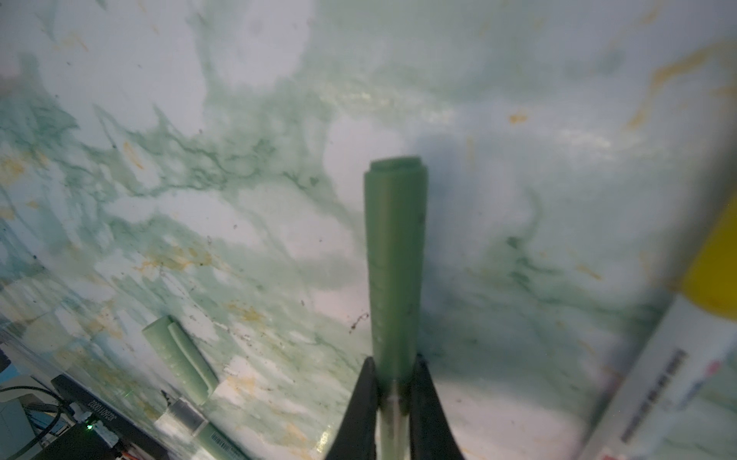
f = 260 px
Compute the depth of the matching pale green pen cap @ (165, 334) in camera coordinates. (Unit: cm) 15.1
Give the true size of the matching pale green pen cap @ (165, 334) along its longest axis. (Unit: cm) 5.5
